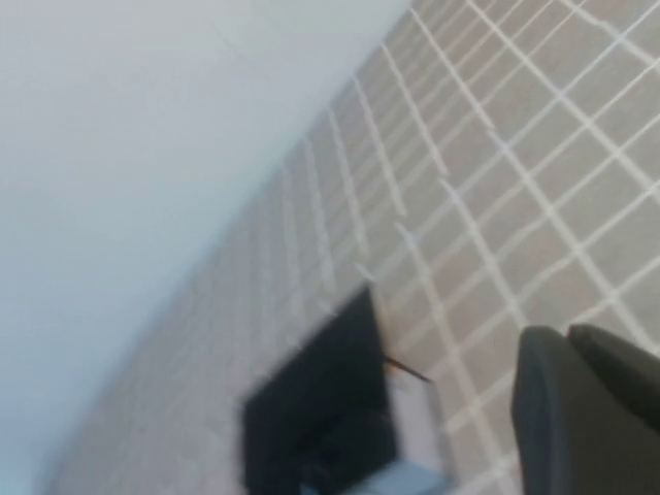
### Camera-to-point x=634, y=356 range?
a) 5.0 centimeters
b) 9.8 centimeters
b) 9.8 centimeters

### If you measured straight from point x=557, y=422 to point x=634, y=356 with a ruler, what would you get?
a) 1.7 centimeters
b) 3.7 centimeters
b) 3.7 centimeters

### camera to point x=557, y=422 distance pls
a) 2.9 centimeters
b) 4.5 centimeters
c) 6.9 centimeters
c) 6.9 centimeters

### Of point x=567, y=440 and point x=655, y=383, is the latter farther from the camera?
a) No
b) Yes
b) Yes

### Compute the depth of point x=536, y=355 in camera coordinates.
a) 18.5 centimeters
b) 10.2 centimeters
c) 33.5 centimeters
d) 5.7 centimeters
b) 10.2 centimeters

